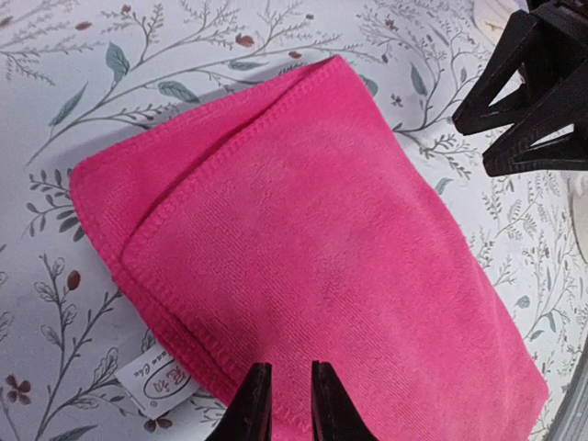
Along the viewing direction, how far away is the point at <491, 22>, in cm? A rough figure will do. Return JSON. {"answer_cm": 33}
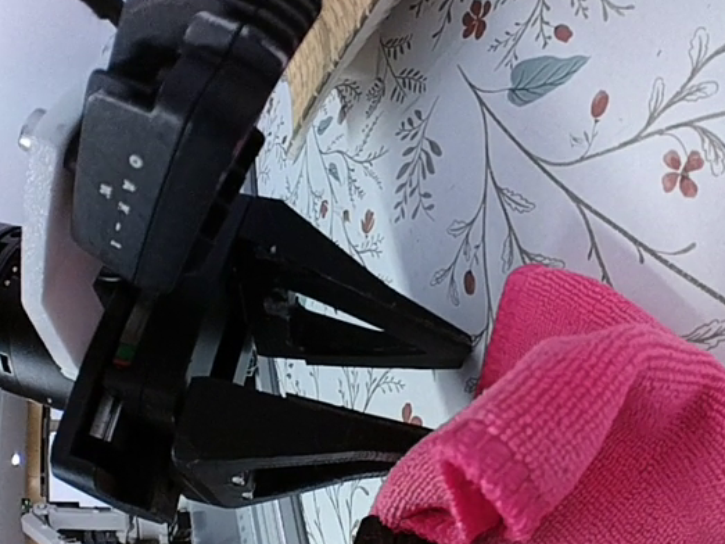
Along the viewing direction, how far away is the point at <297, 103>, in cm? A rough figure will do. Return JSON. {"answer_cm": 26}
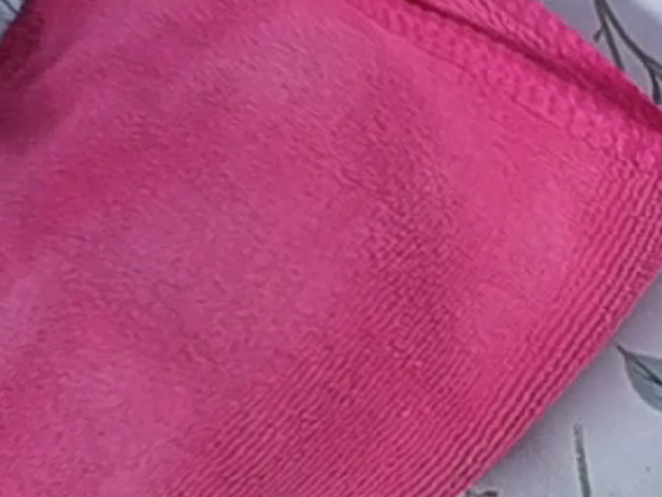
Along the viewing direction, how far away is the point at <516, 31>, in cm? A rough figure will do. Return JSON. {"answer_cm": 12}
